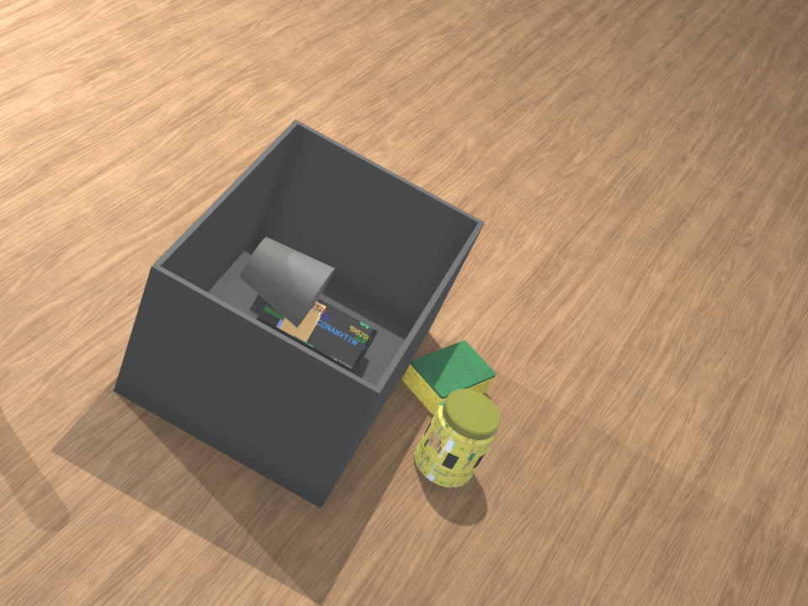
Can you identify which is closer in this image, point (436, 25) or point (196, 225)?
point (196, 225)

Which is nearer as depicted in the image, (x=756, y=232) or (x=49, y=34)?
(x=49, y=34)

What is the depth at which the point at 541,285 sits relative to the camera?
2.081 meters

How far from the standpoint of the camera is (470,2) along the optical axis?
2.699 meters

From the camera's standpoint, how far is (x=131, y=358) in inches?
61.78

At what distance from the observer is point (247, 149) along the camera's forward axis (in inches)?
81.37

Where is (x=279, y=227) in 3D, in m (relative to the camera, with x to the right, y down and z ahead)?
(-0.184, -0.111, 1.887)

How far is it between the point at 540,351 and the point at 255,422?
0.569m

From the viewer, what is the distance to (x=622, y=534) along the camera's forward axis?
1.744 meters

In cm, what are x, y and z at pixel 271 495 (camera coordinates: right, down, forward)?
(-16.3, 23.7, 158.2)

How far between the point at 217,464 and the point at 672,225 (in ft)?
3.615

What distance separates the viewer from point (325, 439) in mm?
1526

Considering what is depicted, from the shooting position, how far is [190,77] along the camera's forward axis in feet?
7.062

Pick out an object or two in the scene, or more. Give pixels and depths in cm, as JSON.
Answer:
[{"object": "sponge", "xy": [447, 374], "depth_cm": 179.0}, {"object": "cup", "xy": [286, 279], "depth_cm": 161.9}]

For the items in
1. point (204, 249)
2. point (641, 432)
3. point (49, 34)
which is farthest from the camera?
point (49, 34)

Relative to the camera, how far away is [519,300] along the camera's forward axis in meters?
2.032

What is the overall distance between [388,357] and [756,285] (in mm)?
816

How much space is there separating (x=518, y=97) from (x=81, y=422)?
123.6 centimetres
